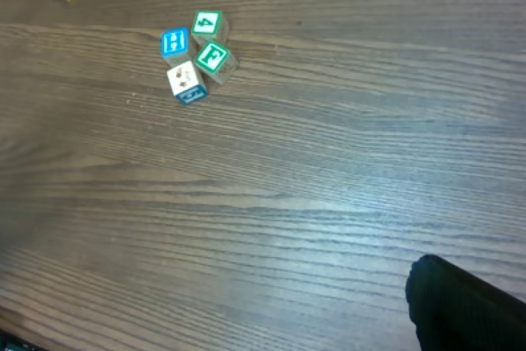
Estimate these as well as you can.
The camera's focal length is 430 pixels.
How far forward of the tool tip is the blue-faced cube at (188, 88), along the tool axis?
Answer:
The blue-faced cube at (188, 88) is 34.3 cm ahead.
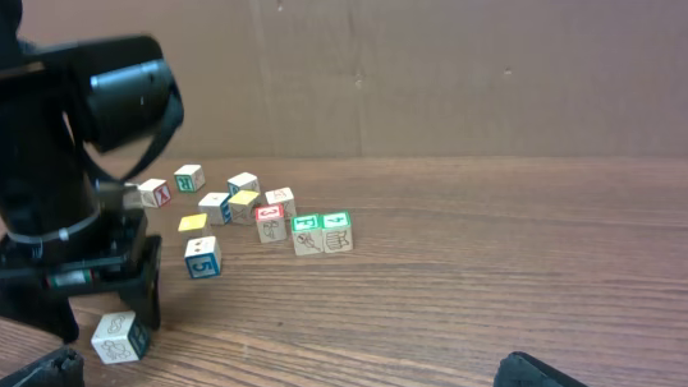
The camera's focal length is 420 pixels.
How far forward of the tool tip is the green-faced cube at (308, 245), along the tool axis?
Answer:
The green-faced cube at (308, 245) is 31.0 cm ahead.
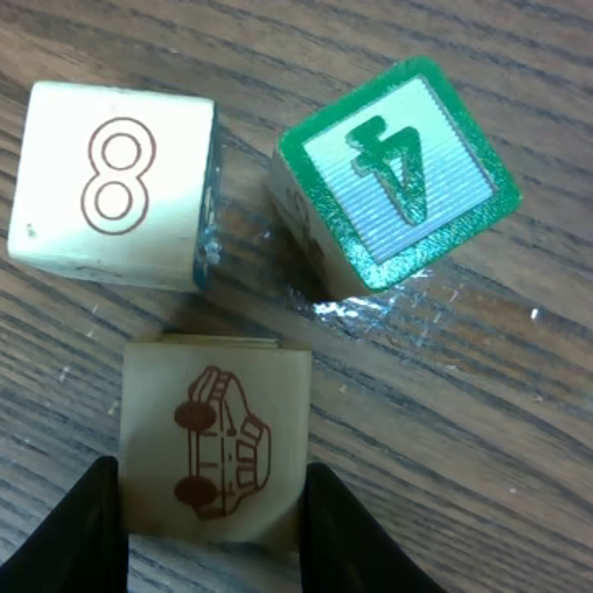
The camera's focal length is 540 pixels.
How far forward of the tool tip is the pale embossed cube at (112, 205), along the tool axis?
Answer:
The pale embossed cube at (112, 205) is 1.1 cm ahead.
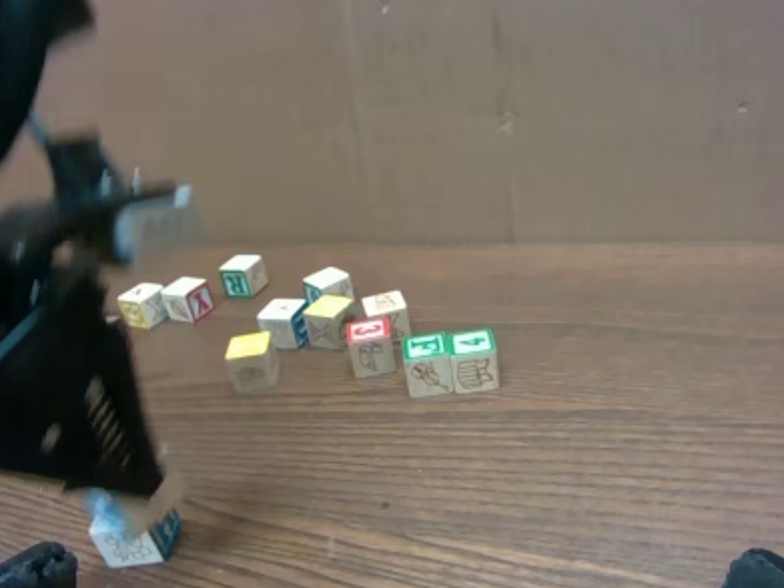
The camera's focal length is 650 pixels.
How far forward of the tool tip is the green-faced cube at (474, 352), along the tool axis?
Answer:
The green-faced cube at (474, 352) is 30.7 cm ahead.
